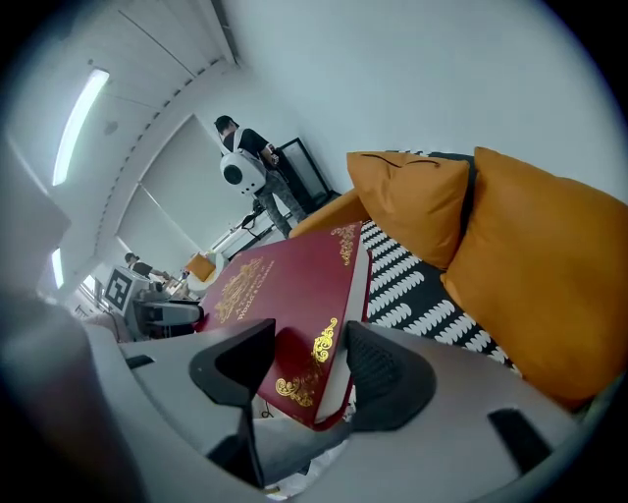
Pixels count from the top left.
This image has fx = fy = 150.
Q1. Can you see whether pixel (338, 202) or pixel (286, 270) is farther from the camera?
A1. pixel (338, 202)

Q2. Is the gap between the camera and pixel (258, 120) smaller than 400 cm? Return a boolean.
A2. true

Q3. How far from the camera would you say pixel (272, 266) is?
A3. approx. 13.6 cm

Q4. Along the viewing direction, how far away is pixel (208, 261)?
A4. approx. 227.8 cm

Q5. Pixel (208, 261) is how far from pixel (286, 270)?
A5. approx. 283.1 cm

Q6. distance from pixel (272, 266) to pixel (338, 202)?
A6. approx. 66.3 cm

